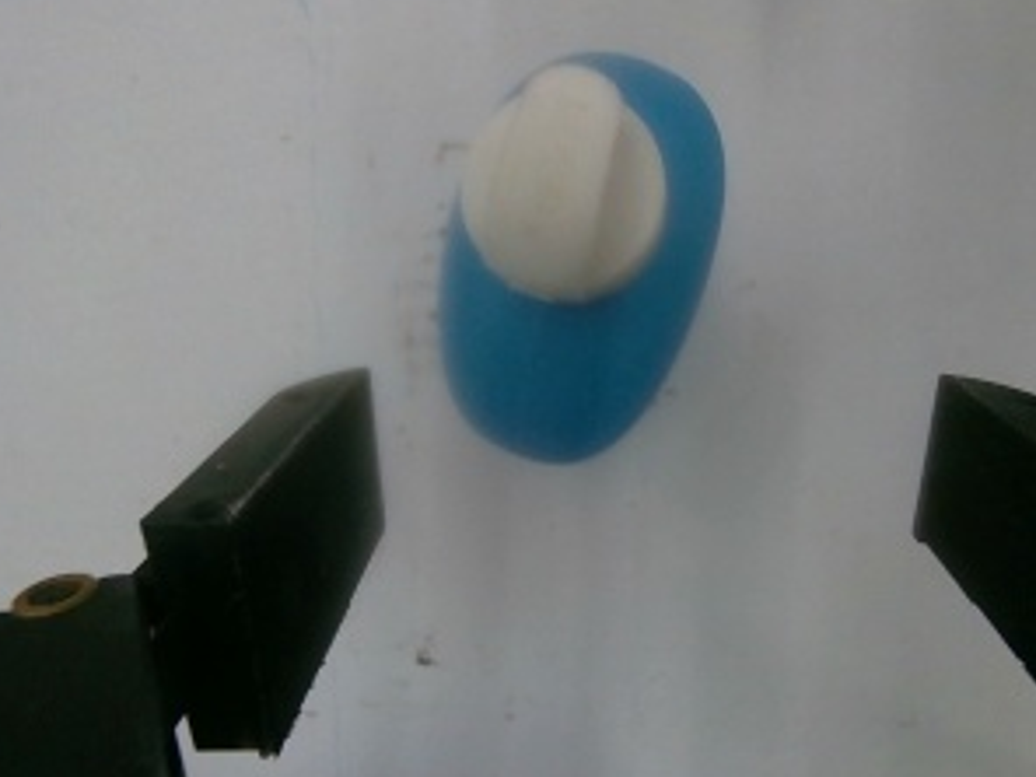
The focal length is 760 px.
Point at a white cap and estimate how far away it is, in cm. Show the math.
Pixel: (565, 183)
Edge pixels: (492, 116), (638, 262)
Span in pixels = √((638 − 492)² + (262 − 116)²) = 206 px
Physical span ≈ 3.1 cm
Distance = focal length × physical span / span in pixels = 760 × 3.1 / 206 = 11.4 cm
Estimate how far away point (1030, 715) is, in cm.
29.2
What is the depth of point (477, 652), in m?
0.315
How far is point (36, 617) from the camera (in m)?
0.064
